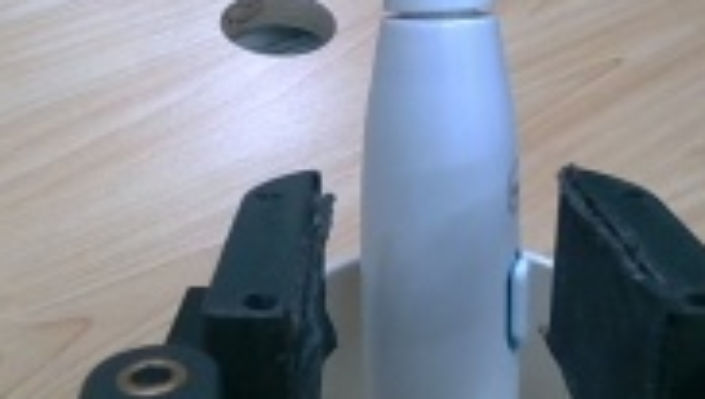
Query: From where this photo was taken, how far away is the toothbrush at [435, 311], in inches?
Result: About 3.9 in from the camera.
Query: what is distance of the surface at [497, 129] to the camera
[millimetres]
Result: Roughly 96 mm from the viewpoint.
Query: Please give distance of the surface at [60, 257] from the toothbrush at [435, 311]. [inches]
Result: Around 7.4 in, point to point.
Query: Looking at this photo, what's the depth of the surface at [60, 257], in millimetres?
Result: Estimated at 258 mm.
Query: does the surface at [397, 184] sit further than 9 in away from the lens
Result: no
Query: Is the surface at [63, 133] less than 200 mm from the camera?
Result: no
